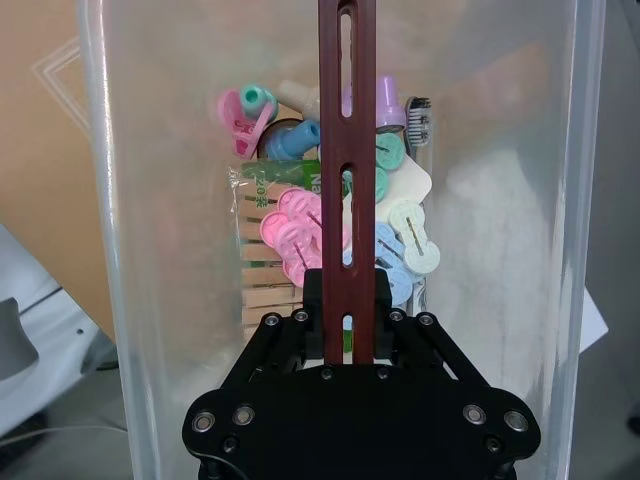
how far away is the bar @ column 347, row 150 from the camera in this shot
Approximately 141 millimeters
which one closer to camera, the surface at column 75, row 357 or the surface at column 28, row 259?
The surface at column 28, row 259
Which is closer to the camera if you compare the surface at column 30, row 460 and the surface at column 89, row 300?
The surface at column 89, row 300
What's the depth of the surface at column 46, row 267 in this frame?
Approximately 447 millimeters
